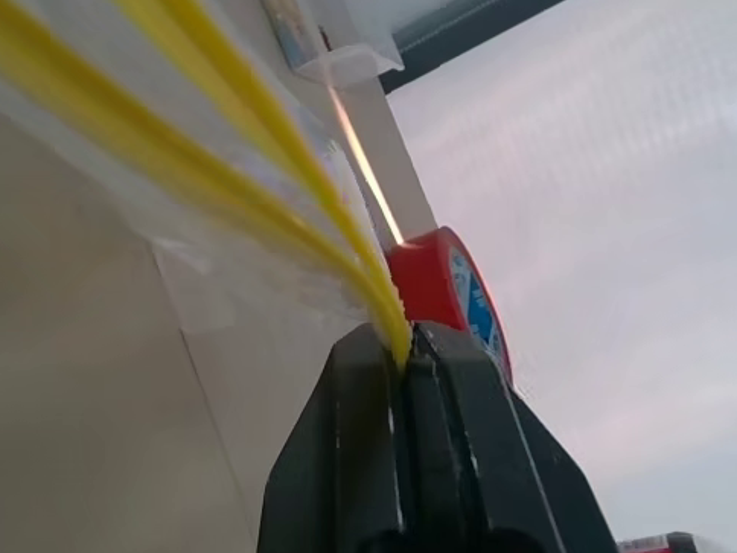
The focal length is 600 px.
Say whether point x=625, y=290 sits closer to the lens than point x=437, y=302 does. Answer yes or no. Answer: No.
Which one is farther, camera-wise: point x=705, y=92 or point x=591, y=495? Answer: Point x=705, y=92.
Tell me if point x=711, y=302 is beyond 37 centimetres from the camera. Answer yes or no. Answer: Yes.
If I'm looking through this camera, how far away is point x=529, y=57, in cm? Answer: Roughly 75.1 centimetres.
please estimate depth for point x=725, y=355
Measure in cm. Answer: Roughly 67.3 centimetres.
